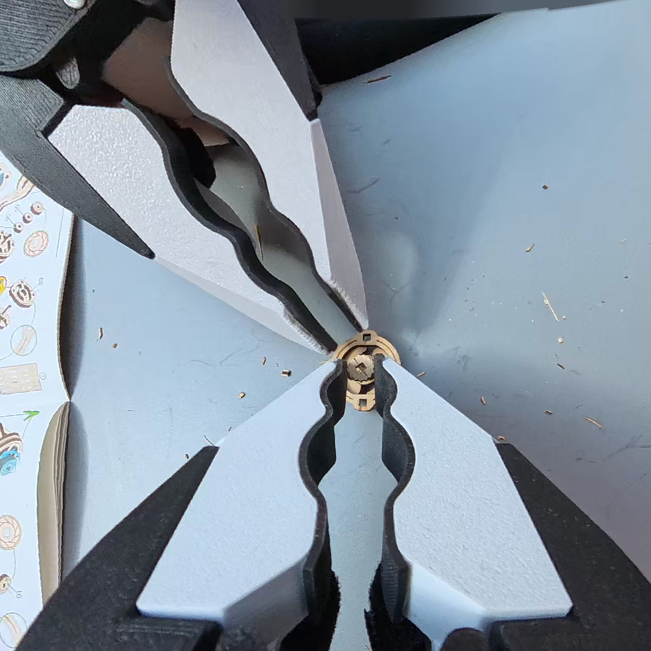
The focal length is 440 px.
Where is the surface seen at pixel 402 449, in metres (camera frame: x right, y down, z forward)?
(0.018, 0.028, 0.094)

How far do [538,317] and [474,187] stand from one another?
6.2cm

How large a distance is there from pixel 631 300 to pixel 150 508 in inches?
6.78

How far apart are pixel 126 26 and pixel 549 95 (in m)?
0.157

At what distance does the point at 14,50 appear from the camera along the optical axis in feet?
0.446

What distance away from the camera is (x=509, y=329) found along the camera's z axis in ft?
0.552

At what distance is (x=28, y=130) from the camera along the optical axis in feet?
0.471

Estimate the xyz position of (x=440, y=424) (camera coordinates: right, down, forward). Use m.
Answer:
(0.027, 0.023, 0.097)

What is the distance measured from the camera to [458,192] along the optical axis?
0.193 meters

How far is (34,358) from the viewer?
8.73 inches

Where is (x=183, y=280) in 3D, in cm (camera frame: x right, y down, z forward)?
(-6.5, -1.8, 22.0)

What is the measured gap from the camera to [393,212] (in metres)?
0.199

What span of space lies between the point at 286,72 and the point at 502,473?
0.390ft

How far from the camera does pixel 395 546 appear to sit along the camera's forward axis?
0.067 meters

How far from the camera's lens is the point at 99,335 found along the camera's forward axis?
0.224 meters

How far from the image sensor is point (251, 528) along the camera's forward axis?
0.240ft

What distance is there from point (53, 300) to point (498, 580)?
0.233 metres
